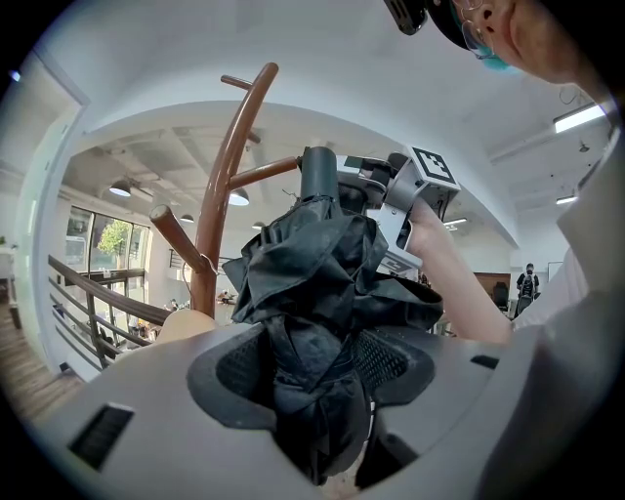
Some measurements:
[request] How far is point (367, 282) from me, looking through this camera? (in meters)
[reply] 0.083 metres.
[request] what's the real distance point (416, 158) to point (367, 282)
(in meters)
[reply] 0.161 metres.
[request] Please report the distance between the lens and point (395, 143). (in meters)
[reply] 0.808 metres.
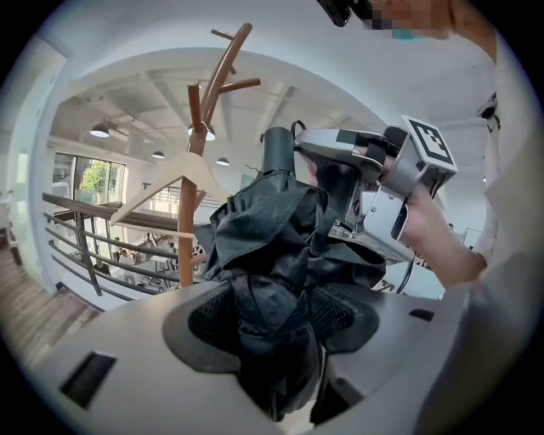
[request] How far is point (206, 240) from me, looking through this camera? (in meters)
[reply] 0.100 metres.
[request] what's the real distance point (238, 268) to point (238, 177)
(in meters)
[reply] 6.475 metres.
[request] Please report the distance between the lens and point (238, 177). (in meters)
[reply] 6.057 metres.
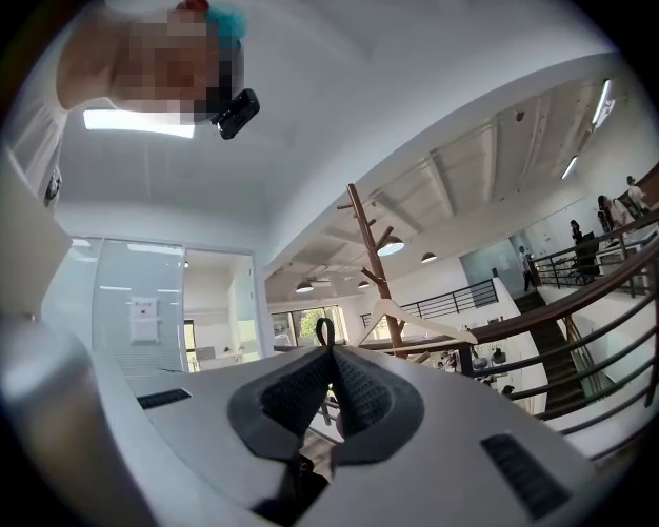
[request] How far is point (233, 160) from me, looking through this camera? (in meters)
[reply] 2.067 metres.
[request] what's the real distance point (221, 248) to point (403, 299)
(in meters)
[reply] 6.683 metres.
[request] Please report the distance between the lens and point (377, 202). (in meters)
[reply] 3.555 metres.
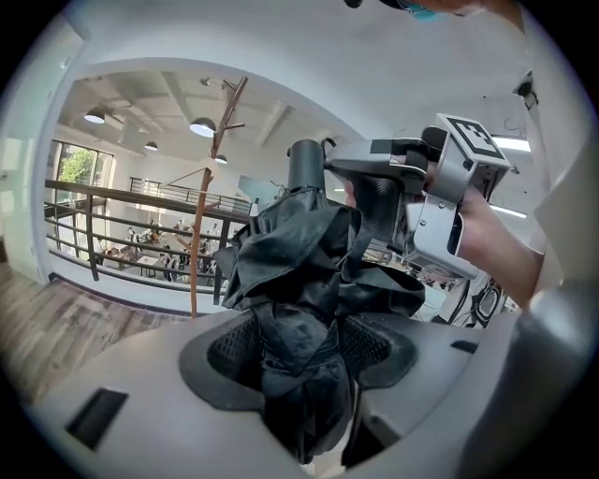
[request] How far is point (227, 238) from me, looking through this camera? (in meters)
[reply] 1.149 metres.
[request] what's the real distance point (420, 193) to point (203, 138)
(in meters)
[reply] 6.855 metres.
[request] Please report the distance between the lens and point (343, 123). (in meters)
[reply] 1.226 metres.
